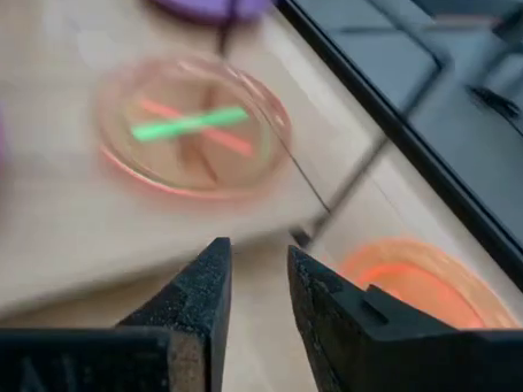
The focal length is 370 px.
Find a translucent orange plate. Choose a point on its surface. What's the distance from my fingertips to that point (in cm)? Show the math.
Where the fingertips would meet: pixel (255, 249), depth ≈ 10.9 cm
Translucent orange plate: pixel (404, 266), depth ≈ 30.7 cm
Forward = object depth − fingertip depth = 30.7 − 10.9 = 19.8 cm
Right of the fingertips ≈ 14.2 cm
Down from the fingertips ≈ 4.8 cm
Distance = √(forward² + right² + down²) = √(19.8² + 14.2² + 4.8²) = 24.8 cm
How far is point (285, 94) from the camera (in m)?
0.418
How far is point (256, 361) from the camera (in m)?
0.242
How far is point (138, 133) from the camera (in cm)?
28.1
